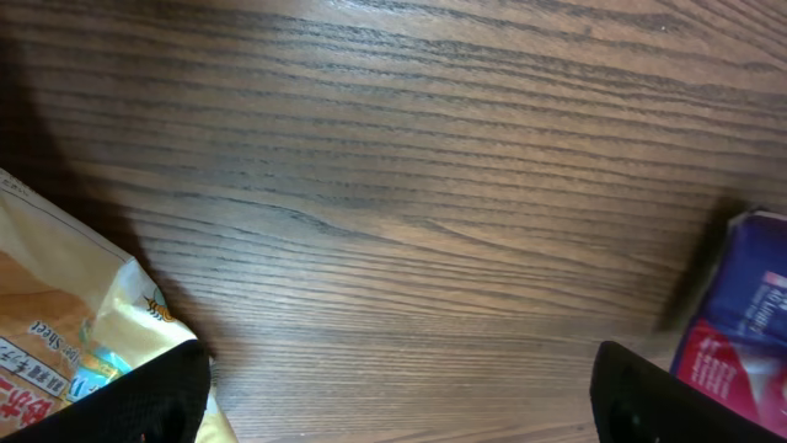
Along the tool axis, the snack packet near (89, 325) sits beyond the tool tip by 35 millimeters.
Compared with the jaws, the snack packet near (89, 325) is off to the left.
